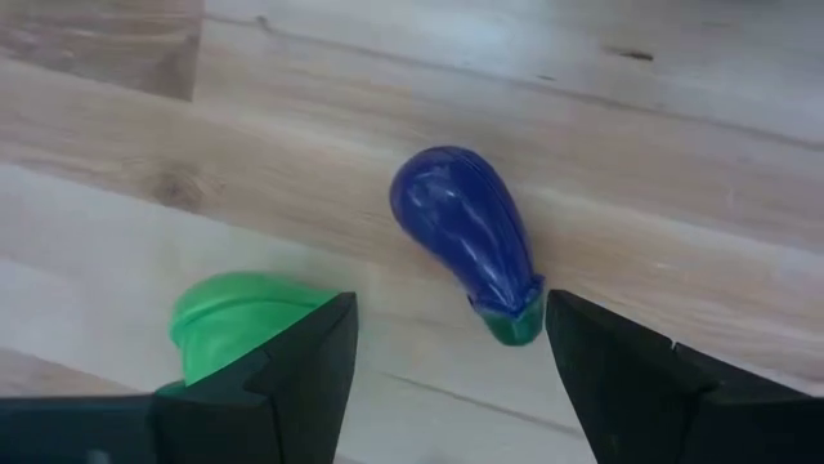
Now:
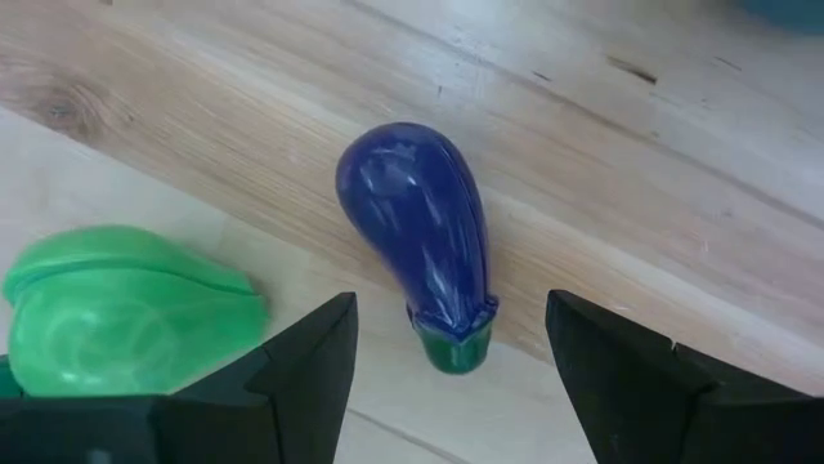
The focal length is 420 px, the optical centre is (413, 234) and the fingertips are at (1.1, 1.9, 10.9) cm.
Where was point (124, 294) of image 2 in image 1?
[250, 324]
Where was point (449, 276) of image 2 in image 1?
[496, 265]
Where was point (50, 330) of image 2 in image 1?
[207, 359]
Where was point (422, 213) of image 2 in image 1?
[464, 218]
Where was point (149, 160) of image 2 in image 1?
[241, 215]
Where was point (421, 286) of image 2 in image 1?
[475, 277]
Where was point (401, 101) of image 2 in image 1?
[429, 124]
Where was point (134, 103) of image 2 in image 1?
[221, 173]
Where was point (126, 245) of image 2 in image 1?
[240, 286]
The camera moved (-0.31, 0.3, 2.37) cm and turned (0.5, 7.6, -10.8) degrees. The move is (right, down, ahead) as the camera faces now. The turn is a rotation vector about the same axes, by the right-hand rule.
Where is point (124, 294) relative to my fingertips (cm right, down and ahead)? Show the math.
In image 1: (250, 324)
Lens distortion: small
Without the rotation = (250, 324) rotated by (-0.5, -7.6, 10.8) degrees = (166, 294)
Shift in x = 166 - 124 = 42 px
Pixels from centre = 166 - 413 = -247 px
Depth = (focal length * move right - pixels from centre * move ahead) / shift = (420 * (-0.31) - (-247) * 2.37) / 42 = (-130.2 - (-585.39)) / 42 = 455.19 / 42 = 10.8 cm
Right of the camera = (x - centre x) * depth / focal length = (124 - 413) * 10.8 / 420 = -7.4 cm
Down from the camera = (y - centre y) * depth / focal length = (294 - 234) * 10.8 / 420 = 1.5 cm
From the fingertips = (right, down, depth) - fingertips = (-7.4, 1.5, 10.8) - (1.1, 1.9, 10.9) = (-8.5, -0.4, -0.1) cm
If I closed now, would that point be between the fingertips? no
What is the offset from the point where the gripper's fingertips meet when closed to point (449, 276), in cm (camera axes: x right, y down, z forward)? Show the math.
In image 1: (496, 265)
Lens distortion: small
Without the rotation = (496, 265) rotated by (-0.5, -7.6, 10.8) degrees = (432, 278)
Shift in x = 432 - 449 = -17 px
Pixels from centre = 432 - 413 = 19 px
Depth = (focal length * move right - pixels from centre * move ahead) / shift = (420 * (-0.31) - 19 * 2.37) / (-17) = (-130.2 - 45.03) / (-17) = -175.23 / (-17) = 10.3 cm
Right of the camera = (x - centre x) * depth / focal length = (449 - 413) * 10.3 / 420 = 0.9 cm
Down from the camera = (y - centre y) * depth / focal length = (276 - 234) * 10.3 / 420 = 1.0 cm
From the fingertips = (right, down, depth) - fingertips = (0.9, 1.0, 10.3) - (1.1, 1.9, 10.9) = (-0.2, -0.9, -0.6) cm
If I closed now, would that point be between the fingertips? yes
